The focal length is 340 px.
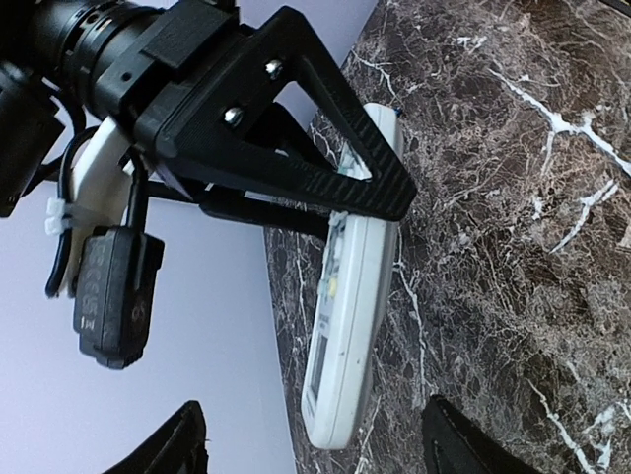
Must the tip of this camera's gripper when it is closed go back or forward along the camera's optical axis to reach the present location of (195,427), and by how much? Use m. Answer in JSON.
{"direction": "back", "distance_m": 0.017}

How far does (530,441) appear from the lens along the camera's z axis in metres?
0.182

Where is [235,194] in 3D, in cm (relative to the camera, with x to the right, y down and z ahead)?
(-2.9, -1.8, 13.3)

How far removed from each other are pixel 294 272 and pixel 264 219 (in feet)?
1.582

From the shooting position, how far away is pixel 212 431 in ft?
0.257

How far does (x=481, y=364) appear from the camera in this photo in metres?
0.243

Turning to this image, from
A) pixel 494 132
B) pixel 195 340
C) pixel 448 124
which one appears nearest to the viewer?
pixel 494 132

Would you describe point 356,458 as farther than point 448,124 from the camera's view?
Yes

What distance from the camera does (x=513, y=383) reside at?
211mm

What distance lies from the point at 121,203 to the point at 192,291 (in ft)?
1.959

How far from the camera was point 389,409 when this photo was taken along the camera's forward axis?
0.332 m

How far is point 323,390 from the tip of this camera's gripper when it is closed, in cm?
1.3

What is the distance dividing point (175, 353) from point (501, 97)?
64.1 centimetres

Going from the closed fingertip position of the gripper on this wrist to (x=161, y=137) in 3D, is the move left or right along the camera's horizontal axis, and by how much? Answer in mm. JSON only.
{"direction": "left", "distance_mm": 43}

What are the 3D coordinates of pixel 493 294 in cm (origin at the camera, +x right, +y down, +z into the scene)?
(15.3, 4.6, 24.6)

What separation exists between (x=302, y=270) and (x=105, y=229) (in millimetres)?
482

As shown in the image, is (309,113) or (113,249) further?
(309,113)

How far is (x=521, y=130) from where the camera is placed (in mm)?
234

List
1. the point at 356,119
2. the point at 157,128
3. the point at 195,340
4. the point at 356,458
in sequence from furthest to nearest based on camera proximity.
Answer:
the point at 195,340, the point at 356,458, the point at 356,119, the point at 157,128

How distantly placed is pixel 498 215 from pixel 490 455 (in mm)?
241

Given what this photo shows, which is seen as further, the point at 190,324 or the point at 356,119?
the point at 190,324

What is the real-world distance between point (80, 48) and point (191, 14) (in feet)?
0.197

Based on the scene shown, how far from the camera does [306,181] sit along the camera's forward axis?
0.330ft

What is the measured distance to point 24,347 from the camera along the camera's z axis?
0.445 meters

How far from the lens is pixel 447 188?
311 millimetres

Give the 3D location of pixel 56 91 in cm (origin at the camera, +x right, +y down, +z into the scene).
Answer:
(-12.1, -7.1, 12.2)

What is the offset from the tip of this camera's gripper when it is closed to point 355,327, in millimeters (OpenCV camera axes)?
(13, -26, 13)
